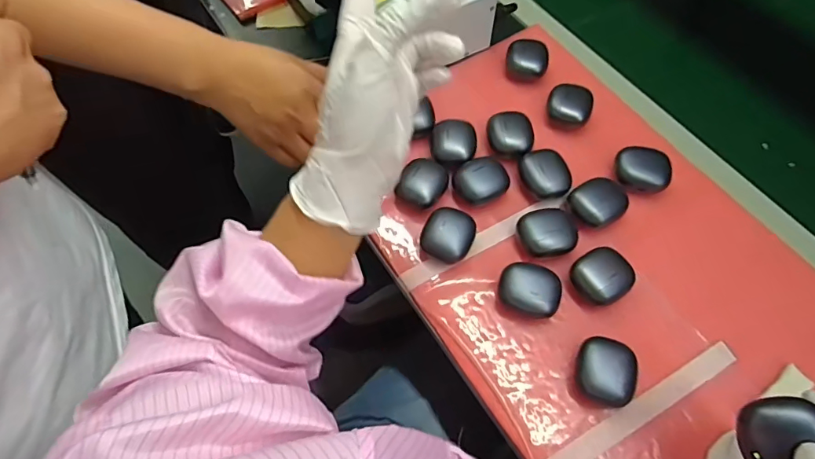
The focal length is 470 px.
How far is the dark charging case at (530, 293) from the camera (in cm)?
45.2
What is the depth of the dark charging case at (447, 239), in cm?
48.1
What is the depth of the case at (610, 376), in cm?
41.6
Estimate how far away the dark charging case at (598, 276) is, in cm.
45.9
